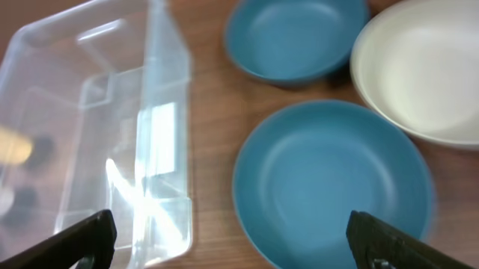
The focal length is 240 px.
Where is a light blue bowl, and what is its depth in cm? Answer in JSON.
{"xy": [328, 161], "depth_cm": 31.5}
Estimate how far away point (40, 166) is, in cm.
46.2
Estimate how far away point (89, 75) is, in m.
0.505
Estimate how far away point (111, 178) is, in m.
0.402
